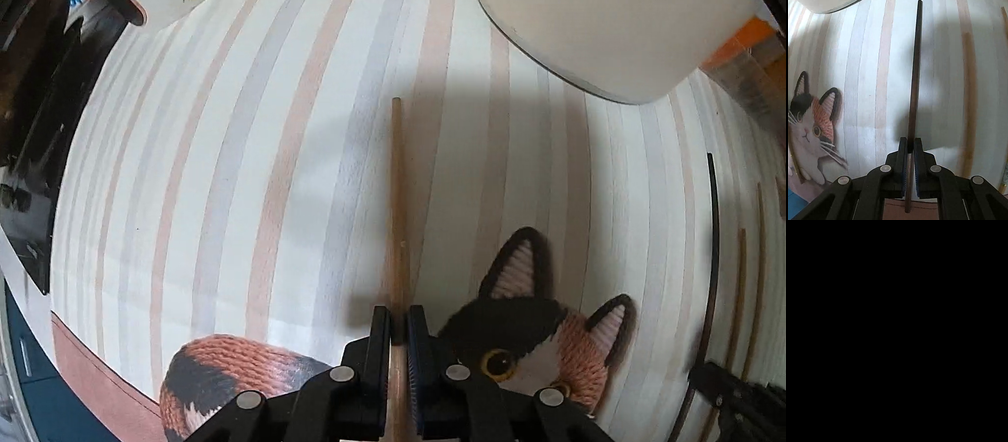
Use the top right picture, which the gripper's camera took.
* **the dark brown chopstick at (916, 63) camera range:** 11.4 centimetres.
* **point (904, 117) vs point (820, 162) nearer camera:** Point (904, 117).
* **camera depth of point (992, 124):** 10.2 centimetres.
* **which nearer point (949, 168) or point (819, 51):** Point (949, 168).
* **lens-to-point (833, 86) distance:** 13.2 centimetres.
